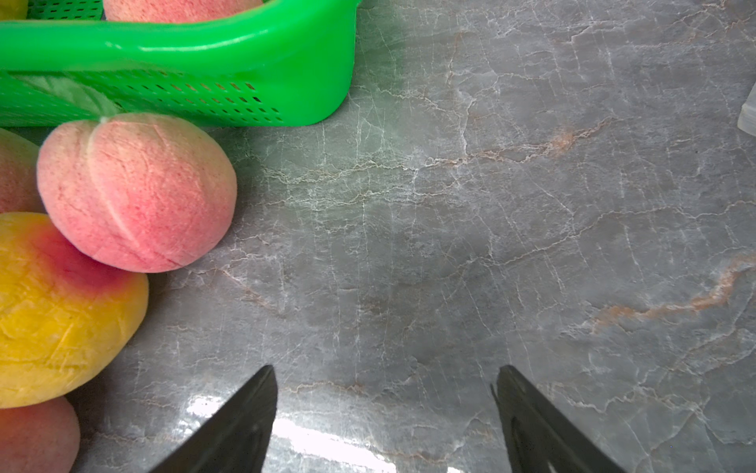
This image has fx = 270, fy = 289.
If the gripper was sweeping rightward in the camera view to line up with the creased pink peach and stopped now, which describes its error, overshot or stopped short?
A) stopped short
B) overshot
B) overshot
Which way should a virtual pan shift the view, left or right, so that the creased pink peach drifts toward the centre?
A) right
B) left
B) left
